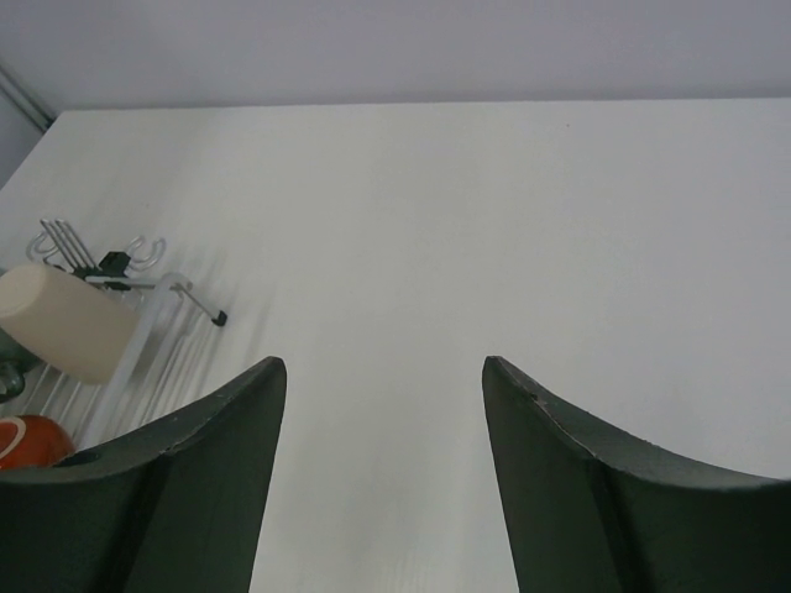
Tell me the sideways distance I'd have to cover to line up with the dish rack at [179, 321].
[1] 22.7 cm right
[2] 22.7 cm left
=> 2
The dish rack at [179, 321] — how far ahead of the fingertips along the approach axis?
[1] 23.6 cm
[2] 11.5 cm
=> 1
